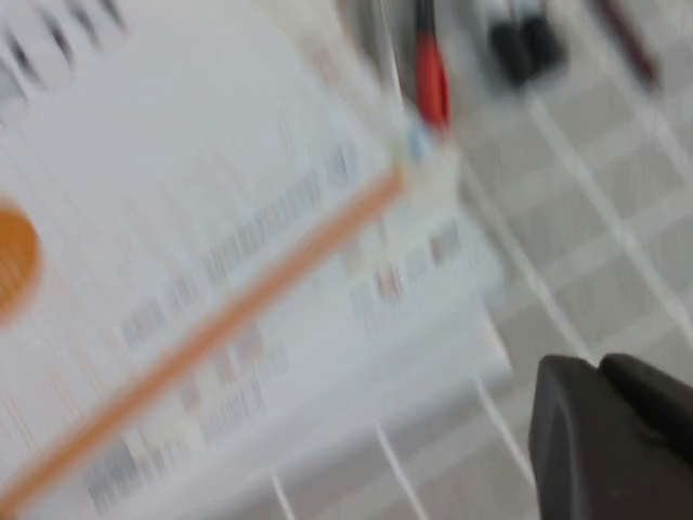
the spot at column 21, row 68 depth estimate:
294 millimetres
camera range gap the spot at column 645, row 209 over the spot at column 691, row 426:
230 millimetres
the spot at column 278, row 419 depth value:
275 millimetres
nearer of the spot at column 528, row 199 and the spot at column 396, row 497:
The spot at column 396, row 497
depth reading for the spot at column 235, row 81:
288 millimetres
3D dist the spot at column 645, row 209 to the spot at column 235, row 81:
201 millimetres
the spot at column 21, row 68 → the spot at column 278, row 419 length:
192 millimetres
